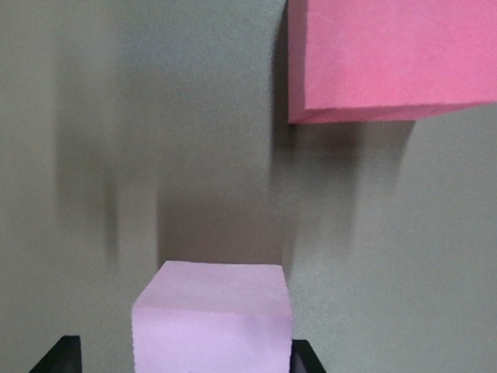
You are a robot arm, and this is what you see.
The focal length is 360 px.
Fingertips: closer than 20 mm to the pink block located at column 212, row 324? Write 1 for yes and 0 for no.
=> 0
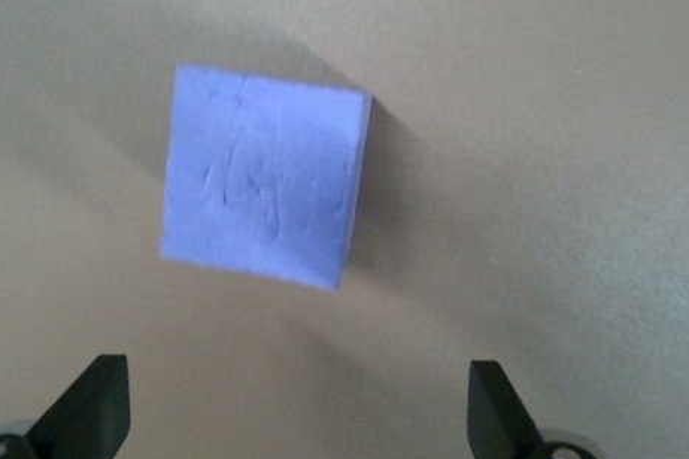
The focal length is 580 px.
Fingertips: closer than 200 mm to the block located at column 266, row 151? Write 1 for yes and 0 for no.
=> 1
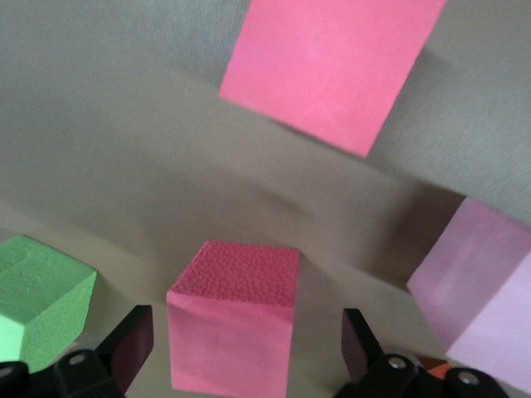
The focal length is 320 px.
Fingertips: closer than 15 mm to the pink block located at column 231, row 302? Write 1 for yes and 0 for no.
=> 0
